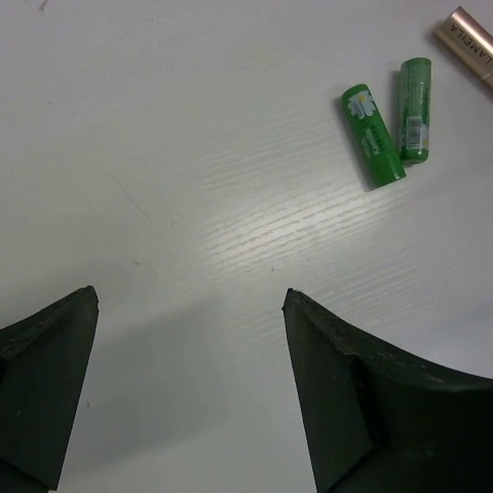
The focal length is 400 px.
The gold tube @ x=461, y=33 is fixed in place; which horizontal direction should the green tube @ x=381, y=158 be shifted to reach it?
right

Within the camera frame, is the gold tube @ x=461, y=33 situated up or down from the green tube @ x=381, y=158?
up

